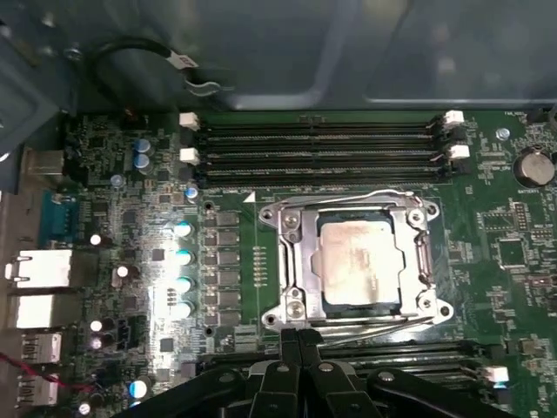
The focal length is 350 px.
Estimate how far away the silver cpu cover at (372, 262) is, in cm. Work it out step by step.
Real size ≈ 8.3 cm
Edges: (278, 269), (430, 258)
Apparent size = √((430 − 278)² + (269 − 258)²) = 152 px
Depth = focal length × real size / apparent size = 350 × 8.3 / 152 = 19.1 cm
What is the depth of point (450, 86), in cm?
19.1
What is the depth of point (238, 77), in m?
0.179
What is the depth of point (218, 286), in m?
0.181
